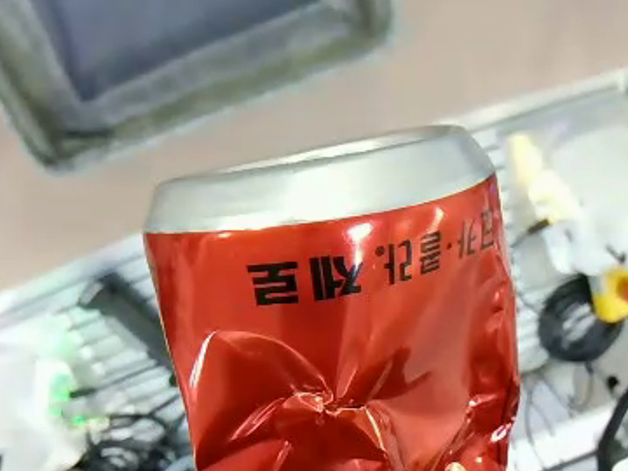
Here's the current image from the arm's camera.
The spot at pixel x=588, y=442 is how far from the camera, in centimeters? Somewhere near 92.8 cm.
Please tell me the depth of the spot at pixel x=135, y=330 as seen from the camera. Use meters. 0.754 m from the camera.
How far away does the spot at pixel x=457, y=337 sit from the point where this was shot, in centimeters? About 9.5 cm from the camera.
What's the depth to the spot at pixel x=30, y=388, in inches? Roughly 28.8 in.
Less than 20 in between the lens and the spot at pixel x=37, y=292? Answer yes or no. No
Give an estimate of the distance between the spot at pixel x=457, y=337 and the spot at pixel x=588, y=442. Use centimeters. I'd say 98.4 cm.
